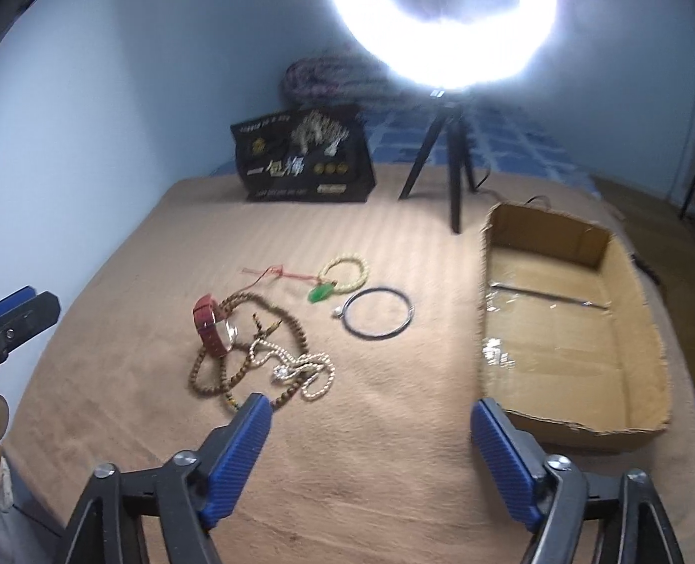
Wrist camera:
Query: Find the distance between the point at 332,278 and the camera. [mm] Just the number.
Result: 362
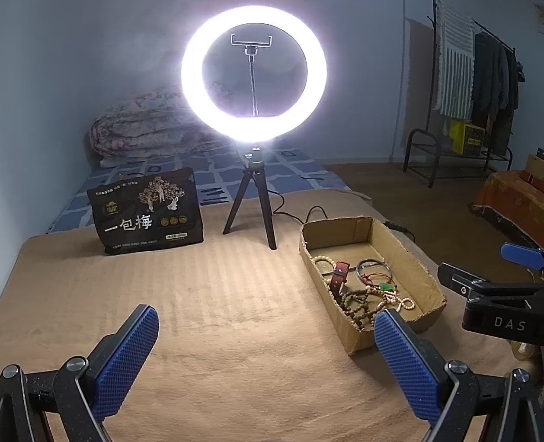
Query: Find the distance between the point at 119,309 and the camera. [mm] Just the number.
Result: 386
